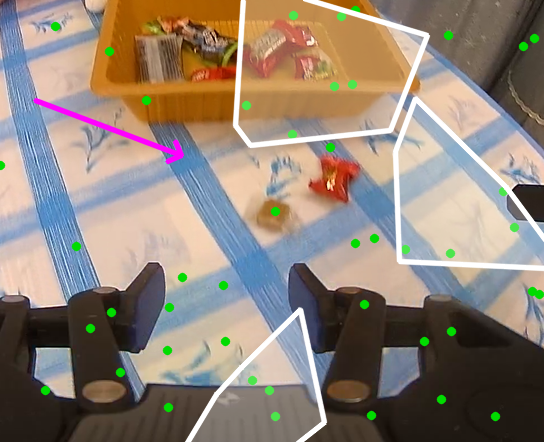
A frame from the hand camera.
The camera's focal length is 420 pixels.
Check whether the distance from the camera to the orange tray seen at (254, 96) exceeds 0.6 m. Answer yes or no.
No
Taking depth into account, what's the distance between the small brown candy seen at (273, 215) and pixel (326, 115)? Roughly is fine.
0.13 m
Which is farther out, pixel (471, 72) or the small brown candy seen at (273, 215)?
Pixel (471, 72)
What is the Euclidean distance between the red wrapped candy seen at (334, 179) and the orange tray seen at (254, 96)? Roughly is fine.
0.09 m
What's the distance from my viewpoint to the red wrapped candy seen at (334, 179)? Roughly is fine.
0.32 m
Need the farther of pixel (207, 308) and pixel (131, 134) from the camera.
Pixel (131, 134)
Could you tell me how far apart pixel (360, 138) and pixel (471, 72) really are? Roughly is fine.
1.12 m
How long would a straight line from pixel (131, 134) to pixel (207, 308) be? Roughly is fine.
0.17 m
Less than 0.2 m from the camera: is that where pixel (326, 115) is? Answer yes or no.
No
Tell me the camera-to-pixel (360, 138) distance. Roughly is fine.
0.37 m
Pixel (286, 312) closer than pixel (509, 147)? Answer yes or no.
Yes
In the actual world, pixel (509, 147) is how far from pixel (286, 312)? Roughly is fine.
0.31 m
